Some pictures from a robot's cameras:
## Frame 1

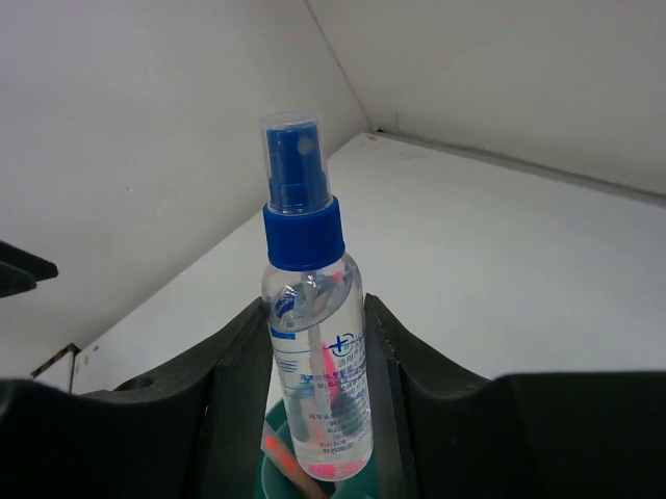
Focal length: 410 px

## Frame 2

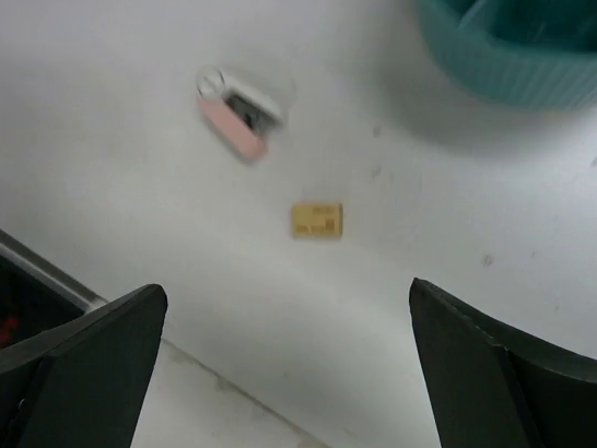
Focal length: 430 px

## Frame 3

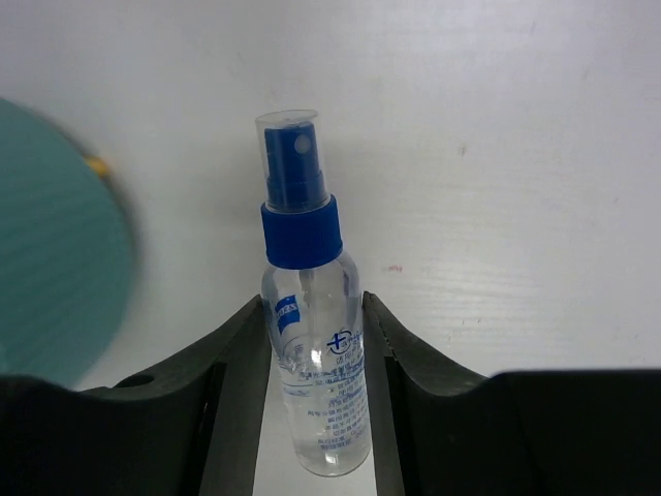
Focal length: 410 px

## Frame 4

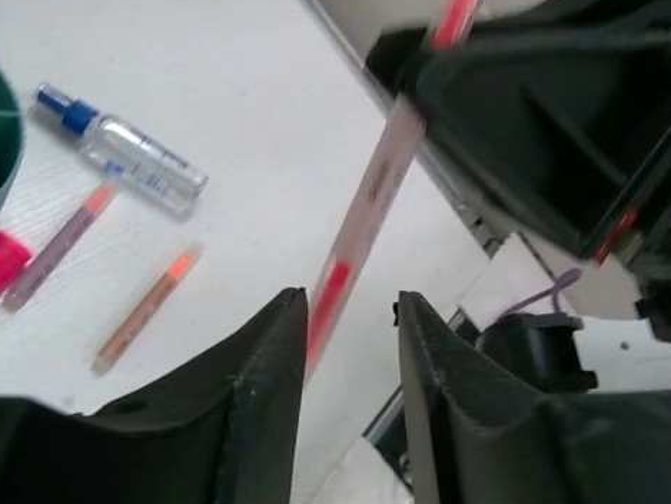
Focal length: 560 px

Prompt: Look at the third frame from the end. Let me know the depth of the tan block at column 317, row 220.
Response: 28.9 cm

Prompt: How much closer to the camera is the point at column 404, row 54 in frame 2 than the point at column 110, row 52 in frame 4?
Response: 19.3 cm

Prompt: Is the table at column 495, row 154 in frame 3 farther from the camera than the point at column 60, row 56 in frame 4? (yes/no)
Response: No

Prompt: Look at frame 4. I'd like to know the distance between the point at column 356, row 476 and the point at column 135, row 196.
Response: 27.3 cm

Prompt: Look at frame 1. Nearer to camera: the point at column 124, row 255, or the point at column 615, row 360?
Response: The point at column 615, row 360

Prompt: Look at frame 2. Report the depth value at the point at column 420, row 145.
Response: 27.7 cm

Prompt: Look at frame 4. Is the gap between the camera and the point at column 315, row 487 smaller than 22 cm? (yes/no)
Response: No

